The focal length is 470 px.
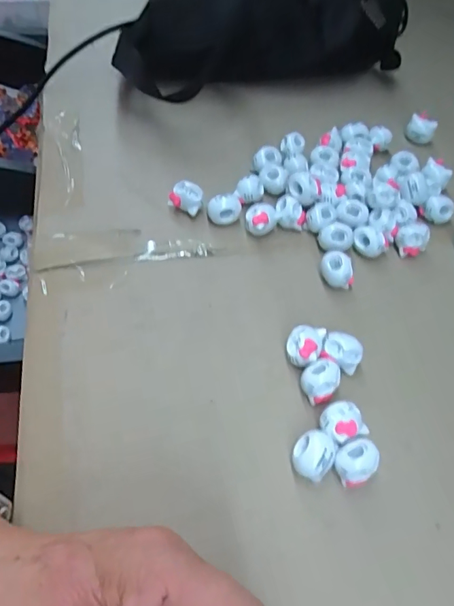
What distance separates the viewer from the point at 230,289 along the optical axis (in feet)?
1.082

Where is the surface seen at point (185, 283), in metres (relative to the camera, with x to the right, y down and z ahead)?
(-0.030, -0.014, 0.333)

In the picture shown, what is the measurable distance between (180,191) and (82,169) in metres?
0.094

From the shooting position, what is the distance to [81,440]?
0.279 m

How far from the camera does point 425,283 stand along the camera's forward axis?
1.156 ft

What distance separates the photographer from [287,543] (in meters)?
0.258

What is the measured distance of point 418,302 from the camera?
0.339m

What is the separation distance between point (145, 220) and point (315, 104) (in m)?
0.247

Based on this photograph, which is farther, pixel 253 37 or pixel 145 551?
pixel 253 37

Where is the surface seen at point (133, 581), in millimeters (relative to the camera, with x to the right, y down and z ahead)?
(-34, 100, 168)

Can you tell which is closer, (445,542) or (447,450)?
(445,542)

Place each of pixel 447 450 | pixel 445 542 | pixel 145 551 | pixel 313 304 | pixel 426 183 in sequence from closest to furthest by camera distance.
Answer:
pixel 145 551, pixel 445 542, pixel 447 450, pixel 313 304, pixel 426 183

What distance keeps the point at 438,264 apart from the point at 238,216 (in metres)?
0.159

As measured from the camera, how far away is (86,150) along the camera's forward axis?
1.321 ft

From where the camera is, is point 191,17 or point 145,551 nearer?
point 145,551

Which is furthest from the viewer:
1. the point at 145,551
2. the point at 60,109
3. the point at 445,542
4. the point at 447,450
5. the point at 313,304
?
the point at 60,109

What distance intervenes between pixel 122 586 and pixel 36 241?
0.825ft

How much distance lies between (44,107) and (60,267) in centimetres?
18.6

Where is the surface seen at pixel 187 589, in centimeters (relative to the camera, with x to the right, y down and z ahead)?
(-1.5, 10.5, 17.0)

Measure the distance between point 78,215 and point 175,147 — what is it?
0.382 feet

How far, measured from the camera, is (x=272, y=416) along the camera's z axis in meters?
0.285

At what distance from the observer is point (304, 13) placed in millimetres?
456

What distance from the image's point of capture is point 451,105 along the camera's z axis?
53.4 centimetres
